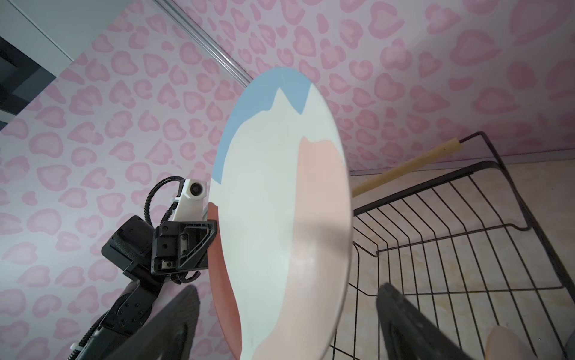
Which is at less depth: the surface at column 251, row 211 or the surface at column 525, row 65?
surface at column 251, row 211
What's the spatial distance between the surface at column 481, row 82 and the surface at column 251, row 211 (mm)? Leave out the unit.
463
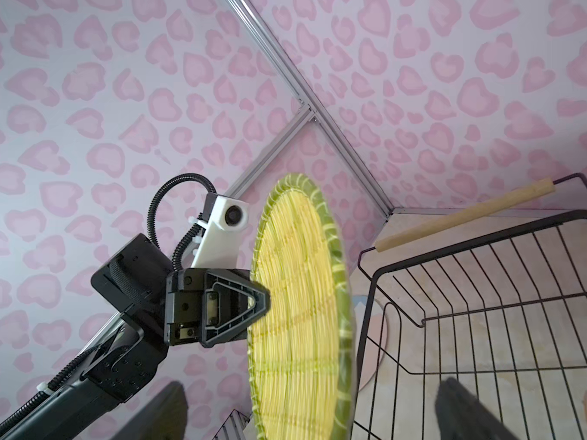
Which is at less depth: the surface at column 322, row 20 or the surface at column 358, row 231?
surface at column 322, row 20
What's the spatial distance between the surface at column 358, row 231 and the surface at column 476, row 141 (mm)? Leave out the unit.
441
